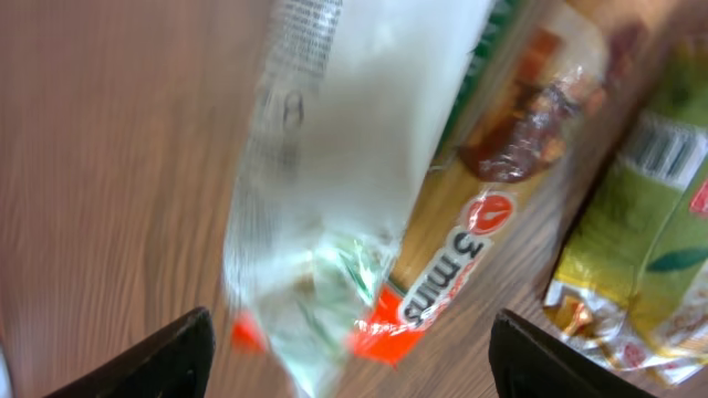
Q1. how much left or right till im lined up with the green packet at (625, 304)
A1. It comes to 4.6 inches to the right.

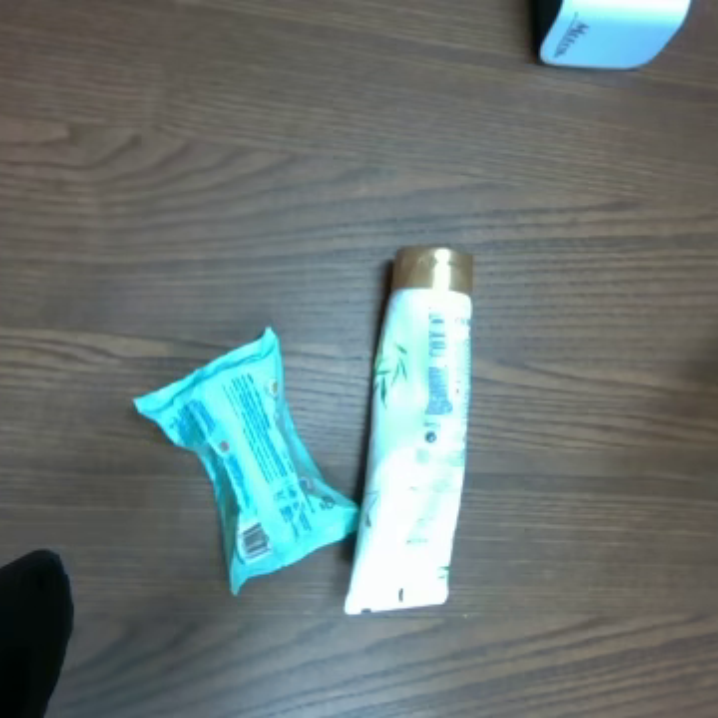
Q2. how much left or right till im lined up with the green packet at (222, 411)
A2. It comes to 3.8 inches to the left.

